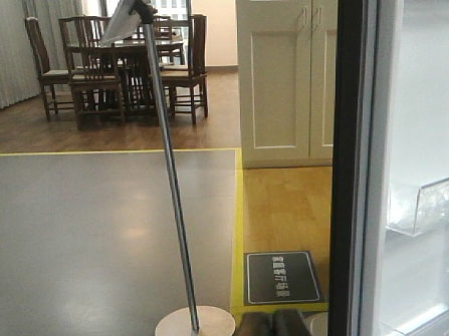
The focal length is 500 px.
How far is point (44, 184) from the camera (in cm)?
328.5
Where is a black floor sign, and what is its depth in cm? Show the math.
Location: (279, 278)
Edges: (245, 278), (316, 276)
Apparent size = sqrt((316 - 245)^2 + (278 - 276)^2) = 71 px
Physical size ≈ 28.7 cm
Distance from the camera = focal length * physical size / apparent size = 500 * 28.7 / 71 = 202.1 cm
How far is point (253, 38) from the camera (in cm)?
320.0
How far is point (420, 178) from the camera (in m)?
0.87
